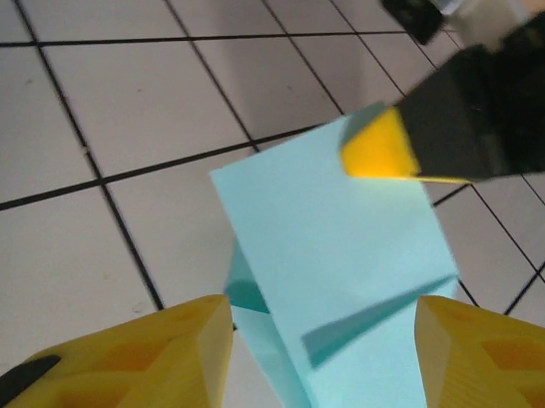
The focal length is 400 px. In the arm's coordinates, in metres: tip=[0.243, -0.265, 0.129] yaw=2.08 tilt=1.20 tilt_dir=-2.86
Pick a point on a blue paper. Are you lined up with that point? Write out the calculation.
Blue paper: pixel (341, 252)
Where the gripper would land, going straight down: (187, 394)
Offset right in the image ≈ 0.049 m
Offset up in the image ≈ 0.059 m
Image right, in the arm's axes = (cos(yaw), sin(yaw)) = (cos(2.08), sin(2.08)) = (-0.487, 0.873)
Image up, in the arm's axes = (-sin(yaw), cos(yaw)) = (-0.873, -0.487)
Move = offset right × image right + offset up × image up = 0.049 × (-0.487, 0.873) + 0.059 × (-0.873, -0.487) = (-0.075, 0.014) m
Goal = tip + move = (0.243, -0.265) + (-0.075, 0.014) = (0.168, -0.251) m
Distance to move = √((-0.075)² + 0.014²) = 0.076 m
Lined up (within 0.02 m)? 0.076 ≥ 0.02, so no
